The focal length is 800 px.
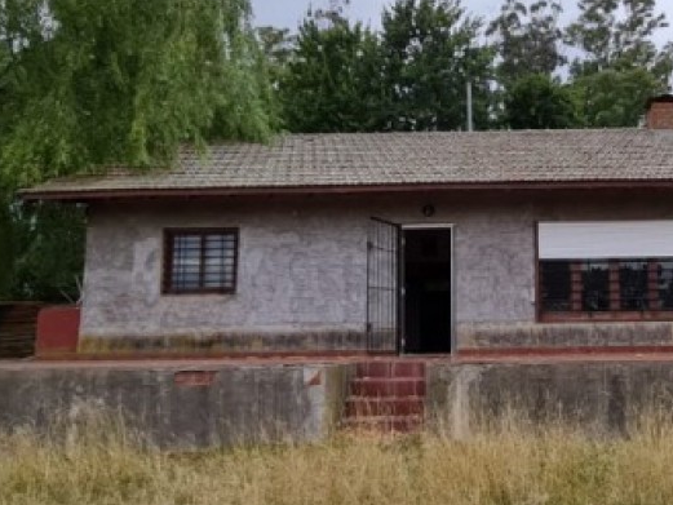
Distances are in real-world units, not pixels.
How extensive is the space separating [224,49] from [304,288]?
394cm

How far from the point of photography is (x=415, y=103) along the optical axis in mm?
26862

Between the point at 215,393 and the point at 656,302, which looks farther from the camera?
the point at 656,302

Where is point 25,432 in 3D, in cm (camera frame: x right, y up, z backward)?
(-309, -186, -902)

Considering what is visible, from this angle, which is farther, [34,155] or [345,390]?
[34,155]

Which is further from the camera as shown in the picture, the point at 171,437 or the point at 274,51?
the point at 274,51

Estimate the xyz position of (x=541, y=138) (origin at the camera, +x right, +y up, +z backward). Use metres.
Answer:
(4.10, 2.27, -15.40)

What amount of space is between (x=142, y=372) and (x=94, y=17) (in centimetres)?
542

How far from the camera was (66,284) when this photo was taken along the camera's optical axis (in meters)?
25.3

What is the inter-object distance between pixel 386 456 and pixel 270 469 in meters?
0.96

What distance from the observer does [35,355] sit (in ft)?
49.5

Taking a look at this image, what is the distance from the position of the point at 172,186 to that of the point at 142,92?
1978 mm

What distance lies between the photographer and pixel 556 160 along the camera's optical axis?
1354 centimetres

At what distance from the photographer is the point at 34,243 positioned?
2280 cm

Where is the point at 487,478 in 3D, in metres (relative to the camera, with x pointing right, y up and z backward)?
(1.07, -1.60, -5.51)

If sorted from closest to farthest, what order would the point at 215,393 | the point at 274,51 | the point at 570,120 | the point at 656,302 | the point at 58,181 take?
the point at 215,393 < the point at 656,302 < the point at 58,181 < the point at 570,120 < the point at 274,51

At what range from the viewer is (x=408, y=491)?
5388 mm

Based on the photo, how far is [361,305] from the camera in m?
13.4

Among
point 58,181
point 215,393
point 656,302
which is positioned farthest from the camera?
point 58,181

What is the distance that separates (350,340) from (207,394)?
456cm

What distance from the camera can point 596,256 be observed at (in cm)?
1252

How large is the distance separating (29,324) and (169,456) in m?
11.0

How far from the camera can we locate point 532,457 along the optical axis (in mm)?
6092
